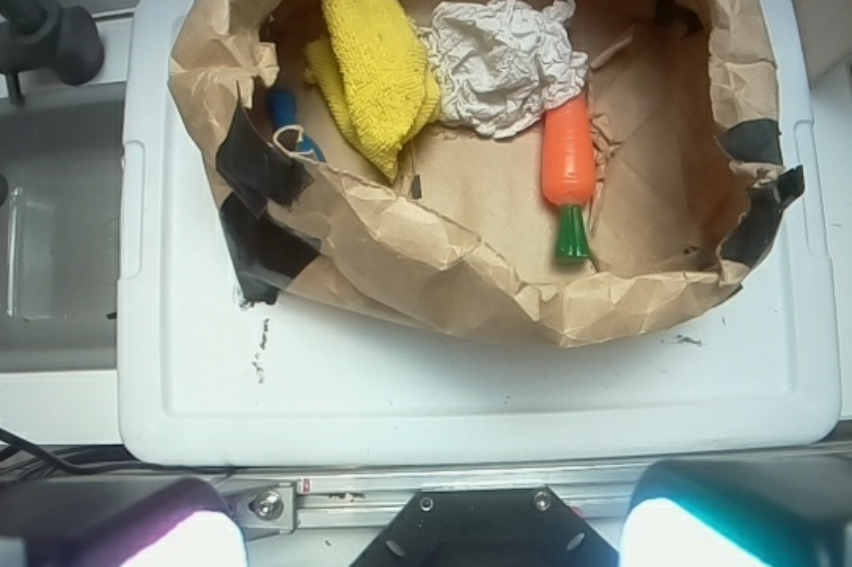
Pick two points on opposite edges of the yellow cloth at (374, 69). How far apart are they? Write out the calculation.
Physical size ≈ 6.1 cm
Edge pixels: (325, 102), (420, 40)
Apparent size = √((420 − 325)² + (102 − 40)²) = 113 px
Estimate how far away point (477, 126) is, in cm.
28.9
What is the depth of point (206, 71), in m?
0.203
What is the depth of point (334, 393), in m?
0.278
